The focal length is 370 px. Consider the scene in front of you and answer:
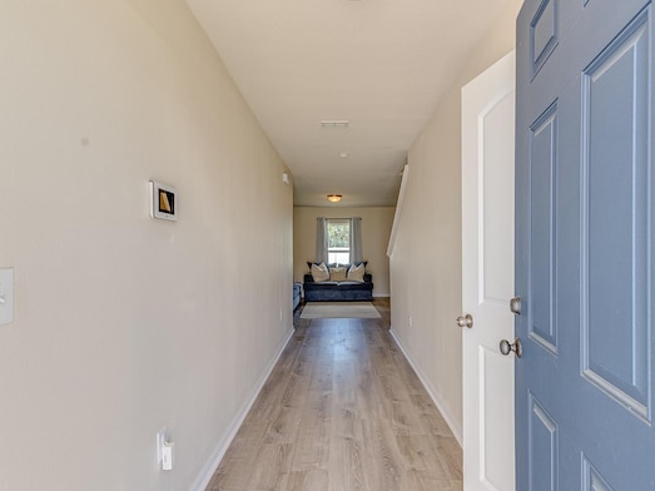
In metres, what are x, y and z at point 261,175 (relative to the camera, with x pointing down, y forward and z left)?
(-0.61, 3.33, 0.57)

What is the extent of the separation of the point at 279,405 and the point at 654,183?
2.78m

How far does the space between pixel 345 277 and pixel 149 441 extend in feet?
26.7

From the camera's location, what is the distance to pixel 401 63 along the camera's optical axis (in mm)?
2178

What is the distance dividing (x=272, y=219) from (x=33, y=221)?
3.01 metres

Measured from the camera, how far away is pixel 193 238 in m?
1.77

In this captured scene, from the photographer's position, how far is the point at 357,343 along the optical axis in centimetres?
464

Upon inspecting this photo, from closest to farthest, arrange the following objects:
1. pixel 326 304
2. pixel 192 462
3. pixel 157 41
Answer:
pixel 157 41 → pixel 192 462 → pixel 326 304

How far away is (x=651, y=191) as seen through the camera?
1.67 feet

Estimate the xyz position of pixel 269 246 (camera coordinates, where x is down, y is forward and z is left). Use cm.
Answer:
(1, 375, 56)

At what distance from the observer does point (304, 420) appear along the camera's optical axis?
2.56 meters

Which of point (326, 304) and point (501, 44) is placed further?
point (326, 304)

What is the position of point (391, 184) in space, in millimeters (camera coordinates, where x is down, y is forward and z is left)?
(-1019, 6230, -1091)

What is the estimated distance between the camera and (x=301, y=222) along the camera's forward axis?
9.97 m

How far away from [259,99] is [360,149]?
5.14 feet

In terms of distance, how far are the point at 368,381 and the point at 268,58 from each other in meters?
2.64

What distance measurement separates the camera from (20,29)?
2.79 feet

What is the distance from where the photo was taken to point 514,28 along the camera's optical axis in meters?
1.59

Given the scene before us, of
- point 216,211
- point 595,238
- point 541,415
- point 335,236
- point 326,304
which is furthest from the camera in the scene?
point 335,236

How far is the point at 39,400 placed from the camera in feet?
2.89

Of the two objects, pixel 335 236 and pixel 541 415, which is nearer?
pixel 541 415

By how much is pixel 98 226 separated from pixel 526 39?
52.9 inches

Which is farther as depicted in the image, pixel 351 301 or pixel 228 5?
pixel 351 301
